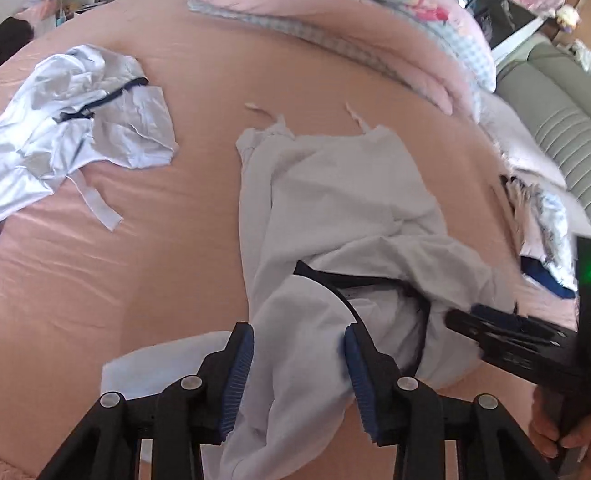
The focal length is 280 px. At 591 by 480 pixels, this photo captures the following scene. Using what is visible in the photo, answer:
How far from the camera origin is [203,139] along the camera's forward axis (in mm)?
291

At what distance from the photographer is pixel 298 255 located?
0.219 m

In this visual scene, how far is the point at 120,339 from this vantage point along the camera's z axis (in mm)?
161

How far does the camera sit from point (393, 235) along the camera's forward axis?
0.280 metres

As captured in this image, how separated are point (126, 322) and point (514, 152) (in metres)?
1.023

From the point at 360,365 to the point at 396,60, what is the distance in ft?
2.444

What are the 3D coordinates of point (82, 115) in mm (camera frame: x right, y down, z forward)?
(-233, -141, 220)

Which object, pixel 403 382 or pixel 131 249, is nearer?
pixel 403 382

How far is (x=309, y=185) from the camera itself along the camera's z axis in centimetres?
26.8

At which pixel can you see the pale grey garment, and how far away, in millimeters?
[329, 237], 235 millimeters

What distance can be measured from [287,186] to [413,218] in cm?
15.4

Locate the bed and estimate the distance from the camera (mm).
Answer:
(74, 273), 171 mm

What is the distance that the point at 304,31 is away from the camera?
0.589 metres

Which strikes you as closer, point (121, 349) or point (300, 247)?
point (121, 349)

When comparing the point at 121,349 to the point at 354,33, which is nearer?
the point at 121,349

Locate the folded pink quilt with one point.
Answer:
(348, 13)

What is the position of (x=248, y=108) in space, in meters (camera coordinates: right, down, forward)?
(-0.064, -0.180, 0.349)

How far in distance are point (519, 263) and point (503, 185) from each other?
0.183 m

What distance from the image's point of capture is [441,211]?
360 millimetres

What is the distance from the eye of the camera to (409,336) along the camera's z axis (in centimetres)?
21.1
